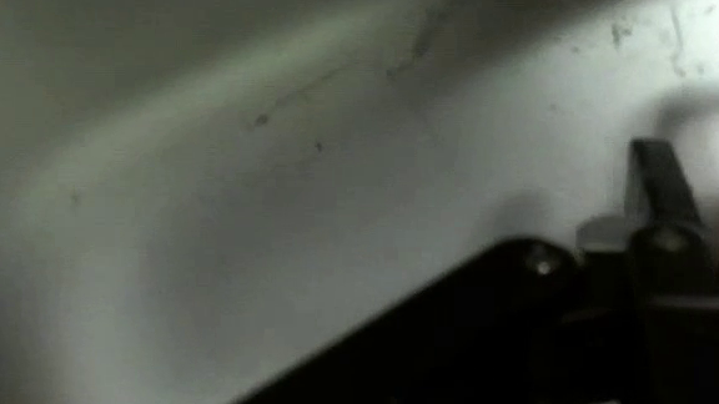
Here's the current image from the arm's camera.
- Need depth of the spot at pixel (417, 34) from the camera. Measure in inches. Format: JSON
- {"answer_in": 8.4}
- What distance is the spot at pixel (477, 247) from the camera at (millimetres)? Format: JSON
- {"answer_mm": 222}
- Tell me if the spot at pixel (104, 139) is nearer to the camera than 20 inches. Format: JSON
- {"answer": true}
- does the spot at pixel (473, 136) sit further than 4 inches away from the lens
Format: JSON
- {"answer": true}
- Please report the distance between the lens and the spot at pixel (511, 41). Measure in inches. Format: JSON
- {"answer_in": 8.4}
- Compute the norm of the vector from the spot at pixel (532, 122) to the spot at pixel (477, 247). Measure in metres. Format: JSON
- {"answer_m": 0.033}
